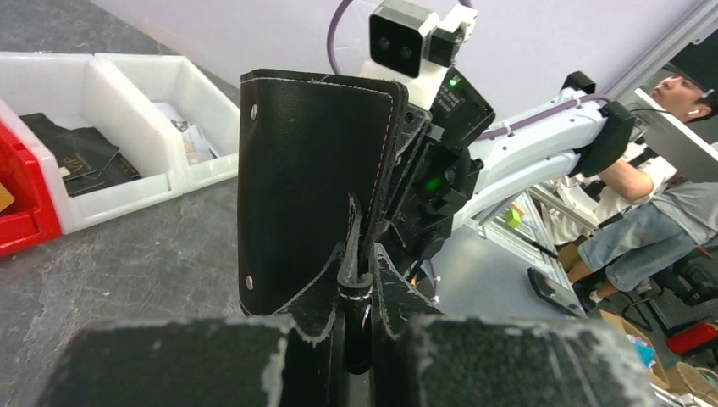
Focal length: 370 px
Prompt: how far the point at (90, 240) from the point at (129, 174)
In cm, please.
Response: 8.6

Prompt: From the point at (420, 237), how far is the point at (533, 212) in cm?
Response: 81.1

Prompt: Judging from the image, how far is the point at (320, 120) from the point at (475, 39) in cm?
Response: 60.2

Prompt: Of the point at (420, 237) and the point at (475, 39), which lies nearer to the camera?
Response: point at (420, 237)

Prompt: Need to know the nearer one: the point at (320, 120) or the point at (90, 240).
Response: point at (320, 120)

Prompt: How far away from the viewer does the point at (129, 174) sit in cm?
Response: 40.0

Prompt: The point at (71, 163) or the point at (533, 212), farther from camera?
Response: point at (533, 212)

